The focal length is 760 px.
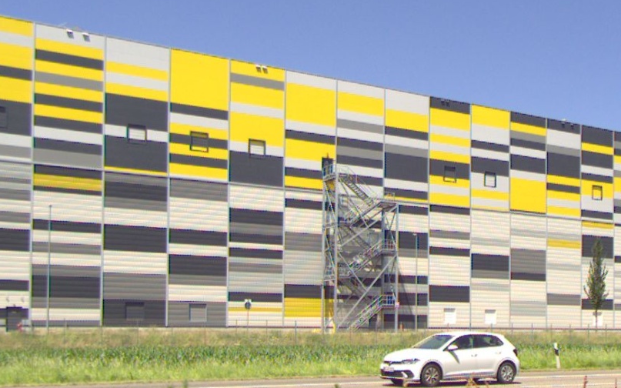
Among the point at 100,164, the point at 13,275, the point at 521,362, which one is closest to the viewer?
the point at 521,362

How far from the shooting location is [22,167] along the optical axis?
73.8m

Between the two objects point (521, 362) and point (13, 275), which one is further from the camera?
point (13, 275)

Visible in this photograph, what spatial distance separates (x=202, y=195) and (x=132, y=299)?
12674mm

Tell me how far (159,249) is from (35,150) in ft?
47.5

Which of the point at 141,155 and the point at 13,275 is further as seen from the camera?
the point at 141,155

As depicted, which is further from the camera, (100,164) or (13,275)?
(100,164)

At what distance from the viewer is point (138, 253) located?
77.2 metres

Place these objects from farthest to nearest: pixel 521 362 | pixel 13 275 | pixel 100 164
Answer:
pixel 100 164
pixel 13 275
pixel 521 362

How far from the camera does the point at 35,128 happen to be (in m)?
74.9

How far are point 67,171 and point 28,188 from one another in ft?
13.0

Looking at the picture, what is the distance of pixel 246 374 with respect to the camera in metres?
23.0

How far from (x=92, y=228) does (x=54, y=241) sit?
3786 millimetres

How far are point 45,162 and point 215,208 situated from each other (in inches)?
667

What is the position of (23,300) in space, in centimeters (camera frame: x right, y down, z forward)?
(-2666, 969, 7212)

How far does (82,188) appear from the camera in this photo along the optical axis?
75982 mm

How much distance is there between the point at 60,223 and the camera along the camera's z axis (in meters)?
74.5

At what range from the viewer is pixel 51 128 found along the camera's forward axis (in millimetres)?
75628

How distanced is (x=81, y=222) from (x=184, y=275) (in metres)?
11.1

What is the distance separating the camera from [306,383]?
18976 mm

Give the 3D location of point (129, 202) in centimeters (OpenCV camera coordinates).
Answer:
(-1785, 100, 7765)

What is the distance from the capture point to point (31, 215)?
73586 mm

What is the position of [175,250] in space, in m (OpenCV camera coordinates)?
(-13.79, 5.74, 79.14)
